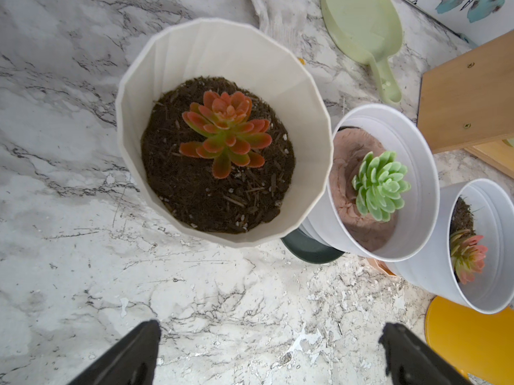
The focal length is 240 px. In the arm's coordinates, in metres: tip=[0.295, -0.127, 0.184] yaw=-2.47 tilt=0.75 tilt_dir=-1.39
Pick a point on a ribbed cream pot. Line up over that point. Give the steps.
Ribbed cream pot: at (222, 42)
Where the gripper would land: (205, 278)
Gap right in the image ~ -0.013 m (measured in the arm's xy plane; from this camera angle, the point appears right of the landing spot)
Gap up in the image ~ 0.166 m
Image right, in the arm's axes = (cos(yaw), sin(yaw)) = (cos(-2.47), sin(-2.47)) = (-0.783, -0.622)
Image up, in the arm's axes = (-sin(yaw), cos(yaw)) = (0.622, -0.783)
Move = gap right * image right + gap up * image up = -0.013 * (-0.783, -0.622) + 0.166 * (0.622, -0.783) = (0.113, -0.122) m
Target = tip + move = (0.295, -0.127) + (0.113, -0.122) = (0.408, -0.249) m
Distance to move = sqrt(0.113**2 + (-0.122)**2) = 0.166 m
Already lined up (within 0.02 m)? 0.166 >= 0.02, so no
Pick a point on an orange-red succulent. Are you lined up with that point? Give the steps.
Orange-red succulent: at (226, 131)
Where the gripper would land: (205, 278)
Gap right in the image ~ -0.006 m (measured in the arm's xy plane; from this camera angle, the point appears right of the landing spot)
Gap up in the image ~ 0.108 m
Image right, in the arm's axes = (cos(yaw), sin(yaw)) = (cos(-2.47), sin(-2.47)) = (-0.783, -0.622)
Image up, in the arm's axes = (-sin(yaw), cos(yaw)) = (0.622, -0.783)
Move = gap right * image right + gap up * image up = -0.006 * (-0.783, -0.622) + 0.108 * (0.622, -0.783) = (0.072, -0.081) m
Target = tip + move = (0.295, -0.127) + (0.072, -0.081) = (0.367, -0.208) m
Distance to move = sqrt(0.072**2 + (-0.081)**2) = 0.108 m
Lined up (within 0.02 m)? 0.108 >= 0.02, so no
